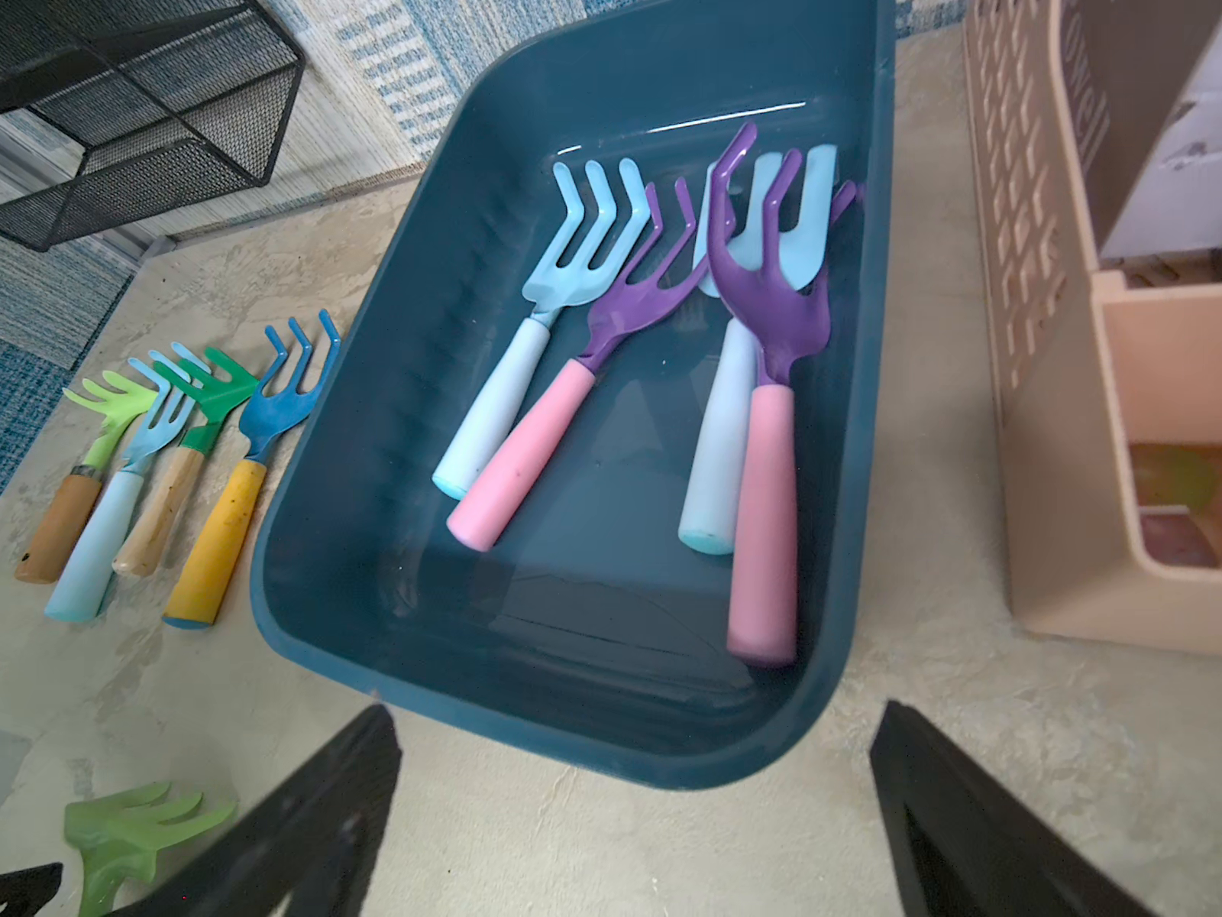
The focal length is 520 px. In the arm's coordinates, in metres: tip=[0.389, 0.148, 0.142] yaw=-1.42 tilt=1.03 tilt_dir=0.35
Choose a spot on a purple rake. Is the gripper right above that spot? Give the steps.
Purple rake: pixel (766, 507)
Going straight down, the gripper lands at: (700, 760)
Offset right in the image ≈ 0.023 m
Offset up in the image ≈ 0.084 m
Image right, in the arm's axes = (cos(yaw), sin(yaw)) = (cos(-1.42), sin(-1.42)) = (0.150, -0.989)
Image up, in the arm's axes = (-sin(yaw), cos(yaw)) = (0.989, 0.150)
Move = offset right × image right + offset up × image up = 0.023 × (0.150, -0.989) + 0.084 × (0.989, 0.150) = (0.087, -0.010) m
New position = tip + move = (0.389, 0.148) + (0.087, -0.010) = (0.476, 0.138) m
Distance to move = √(0.087² + (-0.010)²) = 0.088 m
Lined up (within 0.02 m)? 0.088 ≥ 0.02, so no
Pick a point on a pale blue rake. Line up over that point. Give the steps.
Pale blue rake: pixel (715, 445)
Going straight down, the gripper lands at: (700, 760)
Offset right in the image ≈ 0.004 m
Offset up in the image ≈ 0.115 m
Image right, in the arm's axes = (cos(yaw), sin(yaw)) = (cos(-1.42), sin(-1.42)) = (0.150, -0.989)
Image up, in the arm's axes = (-sin(yaw), cos(yaw)) = (0.989, 0.150)
Move = offset right × image right + offset up × image up = 0.004 × (0.150, -0.989) + 0.115 × (0.989, 0.150) = (0.114, 0.013) m
New position = tip + move = (0.389, 0.148) + (0.114, 0.013) = (0.503, 0.161) m
Distance to move = √(0.114² + 0.013²) = 0.115 m
Lined up before the move (within 0.02 m)? 0.115 ≥ 0.02, so no
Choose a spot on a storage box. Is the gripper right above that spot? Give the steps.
Storage box: pixel (325, 507)
Going straight down, the gripper lands at: (700, 760)
Offset right in the image ≈ -0.181 m
Offset up in the image ≈ 0.100 m
Image right, in the arm's axes = (cos(yaw), sin(yaw)) = (cos(-1.42), sin(-1.42)) = (0.150, -0.989)
Image up, in the arm's axes = (-sin(yaw), cos(yaw)) = (0.989, 0.150)
Move = offset right × image right + offset up × image up = -0.181 × (0.150, -0.989) + 0.100 × (0.989, 0.150) = (0.072, 0.194) m
New position = tip + move = (0.389, 0.148) + (0.072, 0.194) = (0.461, 0.342) m
Distance to move = √(0.072² + 0.194²) = 0.207 m
Lined up (within 0.02 m)? 0.207 ≥ 0.02, so no
